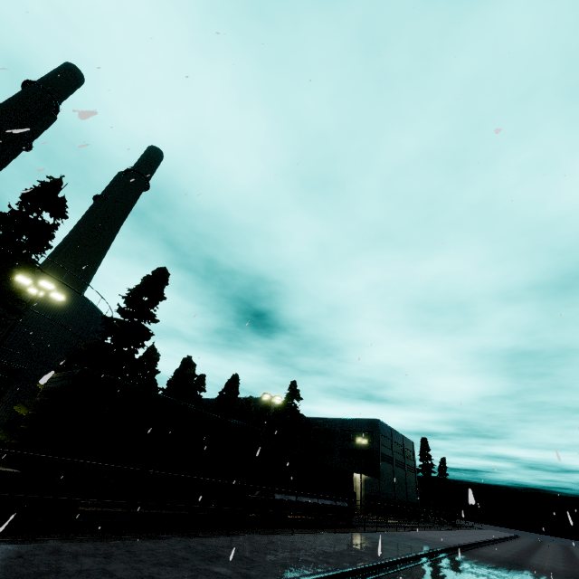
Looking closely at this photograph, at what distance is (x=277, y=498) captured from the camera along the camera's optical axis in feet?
59.9

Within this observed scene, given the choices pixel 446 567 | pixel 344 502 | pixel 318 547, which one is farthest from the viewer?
pixel 344 502

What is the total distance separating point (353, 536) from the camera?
19.6 meters

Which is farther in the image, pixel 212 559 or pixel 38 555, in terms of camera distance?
pixel 212 559

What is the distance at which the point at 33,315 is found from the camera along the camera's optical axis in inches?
870

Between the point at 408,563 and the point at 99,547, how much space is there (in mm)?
15131

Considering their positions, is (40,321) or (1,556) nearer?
(1,556)

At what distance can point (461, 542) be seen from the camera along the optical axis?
2806 centimetres

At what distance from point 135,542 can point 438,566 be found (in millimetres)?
16259

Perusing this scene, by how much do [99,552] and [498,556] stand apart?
32.0 metres

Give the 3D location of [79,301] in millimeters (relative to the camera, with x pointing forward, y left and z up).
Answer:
(25391, 18448, -1071)

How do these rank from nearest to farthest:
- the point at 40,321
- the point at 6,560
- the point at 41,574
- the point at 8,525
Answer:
the point at 41,574
the point at 6,560
the point at 8,525
the point at 40,321

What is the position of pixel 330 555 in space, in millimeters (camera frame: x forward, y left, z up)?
(12727, -1810, -11712)

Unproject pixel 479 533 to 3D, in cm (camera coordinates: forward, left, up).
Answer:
(4675, -3061, -3937)

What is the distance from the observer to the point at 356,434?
5741 centimetres

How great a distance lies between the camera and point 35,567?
6.50 meters

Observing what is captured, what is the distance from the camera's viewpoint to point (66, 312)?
2430cm

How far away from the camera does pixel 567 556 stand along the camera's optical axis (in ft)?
115

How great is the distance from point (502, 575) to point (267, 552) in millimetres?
15121

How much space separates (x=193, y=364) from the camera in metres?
46.2

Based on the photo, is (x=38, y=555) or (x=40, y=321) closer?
(x=38, y=555)

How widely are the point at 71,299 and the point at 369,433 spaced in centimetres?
5375

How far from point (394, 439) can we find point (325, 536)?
51.5m
